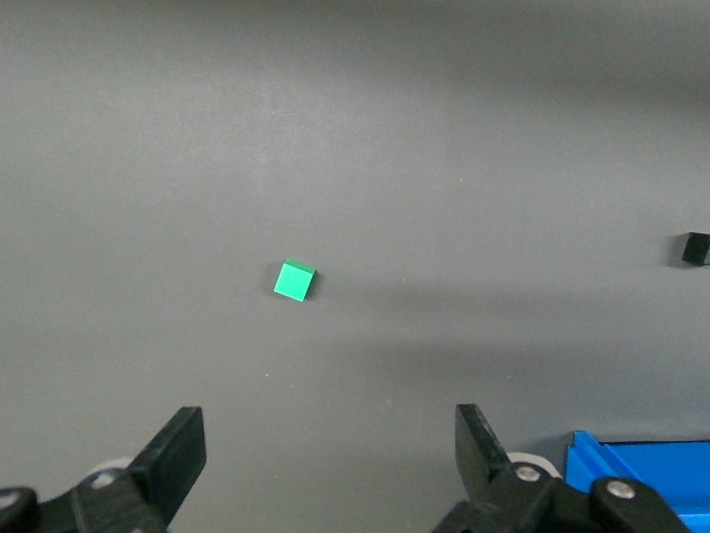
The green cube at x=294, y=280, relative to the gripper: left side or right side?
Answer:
Left.
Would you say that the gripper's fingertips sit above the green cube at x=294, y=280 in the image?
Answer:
No.
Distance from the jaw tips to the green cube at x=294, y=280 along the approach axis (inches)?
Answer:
13.1 inches forward.
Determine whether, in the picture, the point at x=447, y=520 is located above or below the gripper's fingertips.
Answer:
Below.
